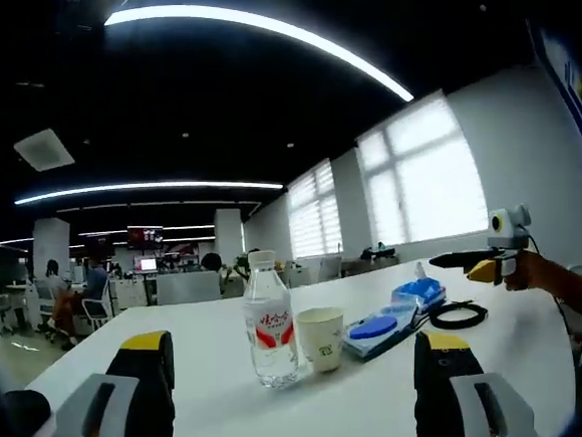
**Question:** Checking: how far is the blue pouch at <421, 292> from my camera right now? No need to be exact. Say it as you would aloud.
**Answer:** four hundred fourteen millimetres

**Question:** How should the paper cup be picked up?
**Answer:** Grip it gently around the sides so the thin wall doesn't crumple.

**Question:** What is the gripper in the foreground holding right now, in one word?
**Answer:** Nothing

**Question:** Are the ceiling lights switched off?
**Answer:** No, they're on.

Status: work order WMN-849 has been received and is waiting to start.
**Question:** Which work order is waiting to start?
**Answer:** The work order waiting to start is WMN-849.

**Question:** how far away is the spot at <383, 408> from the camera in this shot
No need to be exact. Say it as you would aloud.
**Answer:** one hundred thirty-three millimetres

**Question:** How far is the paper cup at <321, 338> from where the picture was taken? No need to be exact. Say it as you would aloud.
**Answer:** two hundred forty-two millimetres

